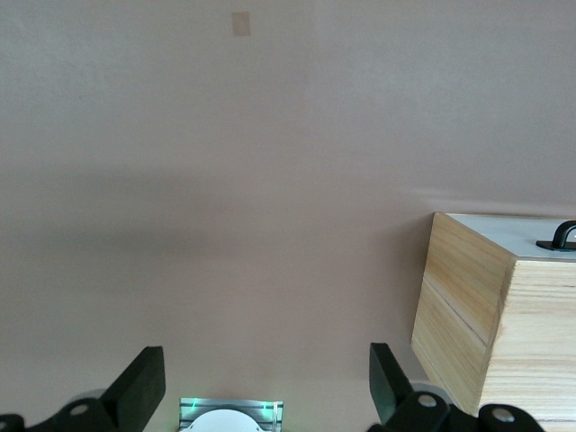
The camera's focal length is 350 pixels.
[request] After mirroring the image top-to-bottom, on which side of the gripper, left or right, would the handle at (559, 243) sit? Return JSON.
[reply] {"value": "right"}
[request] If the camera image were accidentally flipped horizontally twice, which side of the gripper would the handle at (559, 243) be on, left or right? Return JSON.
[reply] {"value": "right"}
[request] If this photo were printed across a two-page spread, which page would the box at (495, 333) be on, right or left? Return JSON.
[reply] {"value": "right"}
